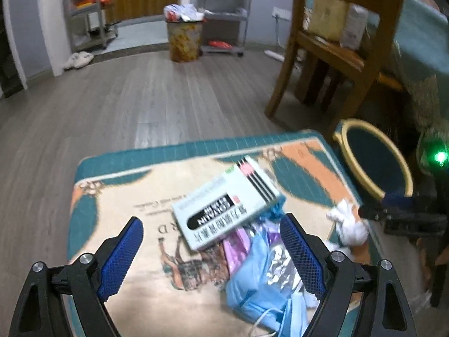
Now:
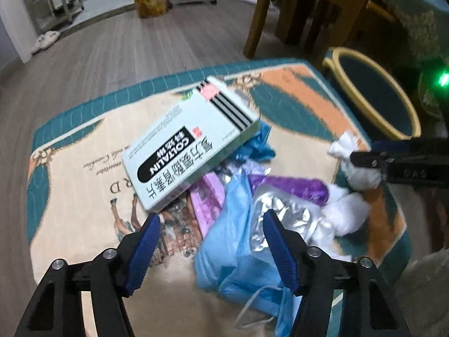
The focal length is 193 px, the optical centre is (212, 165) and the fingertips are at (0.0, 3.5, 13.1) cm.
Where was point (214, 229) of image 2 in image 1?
[244, 266]
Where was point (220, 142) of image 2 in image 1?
[252, 209]
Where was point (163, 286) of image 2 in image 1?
[194, 306]
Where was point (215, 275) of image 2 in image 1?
[241, 297]
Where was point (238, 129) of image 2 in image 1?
[265, 201]
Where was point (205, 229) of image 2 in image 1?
[232, 267]
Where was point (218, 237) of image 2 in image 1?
[247, 271]
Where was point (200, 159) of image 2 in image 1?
[237, 219]
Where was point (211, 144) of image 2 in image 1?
[245, 210]
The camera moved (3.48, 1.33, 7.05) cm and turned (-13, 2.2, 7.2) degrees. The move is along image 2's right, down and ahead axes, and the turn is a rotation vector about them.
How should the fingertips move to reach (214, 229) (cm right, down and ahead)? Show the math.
Same point in image 1: (244, 266)
Lens distortion: too large to triangulate
Depth ≈ 12.9 cm
Right of the camera ≈ 0.2 cm
Down from the camera ≈ 4.5 cm
Offset = (right, down, depth) - fingertips = (0.2, 4.5, 12.9) - (0.0, 3.5, 13.1) = (0.2, 1.0, -0.2) cm
Would closing now pinch that exact spot? yes
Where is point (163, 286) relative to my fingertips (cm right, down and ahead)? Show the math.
Same point in image 1: (194, 306)
Lens distortion: too large to triangulate
Depth ≈ 14.8 cm
Right of the camera ≈ -4.5 cm
Down from the camera ≈ 11.1 cm
Offset = (right, down, depth) - fingertips = (-4.5, 11.1, 14.8) - (0.0, 3.5, 13.1) = (-4.5, 7.6, 1.7) cm
Would closing now pinch that exact spot? no
